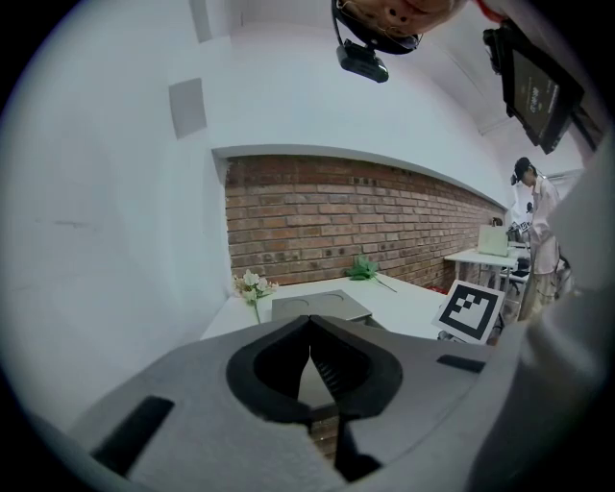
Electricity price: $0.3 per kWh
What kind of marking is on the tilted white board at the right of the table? A black-and-white square marker pattern
What's the spatial distance between the surface at (410, 342) and the surface at (333, 298), in centimetres? 39.4 cm
Find the distance between the surface at (255, 222) and the camera. [centimetres] 69.2 cm
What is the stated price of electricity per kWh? The stated price of electricity is $0.3 per kWh.
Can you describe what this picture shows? A fisheye view past a black gripper shows a white table with flowers, a green plant and a flat grey object by a brick wall, with people in a white-walled room.
what is distance of the box located at (319, 307) to the camera
[centimetres] 38.2 cm
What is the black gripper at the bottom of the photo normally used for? Grasping and holding objects
